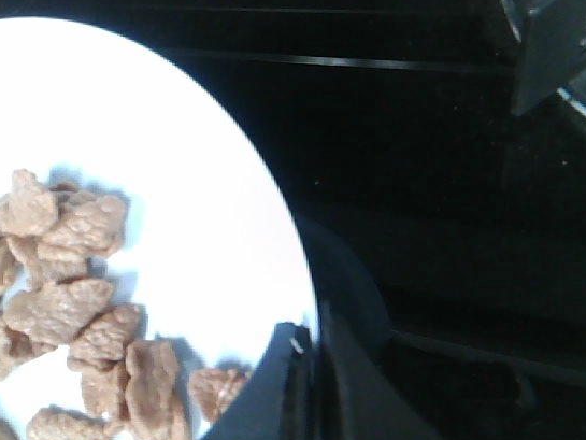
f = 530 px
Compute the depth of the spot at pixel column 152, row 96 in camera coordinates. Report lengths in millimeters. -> About 127 mm
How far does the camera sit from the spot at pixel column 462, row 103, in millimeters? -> About 181 mm
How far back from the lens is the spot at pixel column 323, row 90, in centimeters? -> About 19.8 cm
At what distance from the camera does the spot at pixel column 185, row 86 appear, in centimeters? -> About 12.2 cm
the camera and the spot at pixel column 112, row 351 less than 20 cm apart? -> Yep
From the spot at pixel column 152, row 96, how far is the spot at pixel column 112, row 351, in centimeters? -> About 6.7 cm
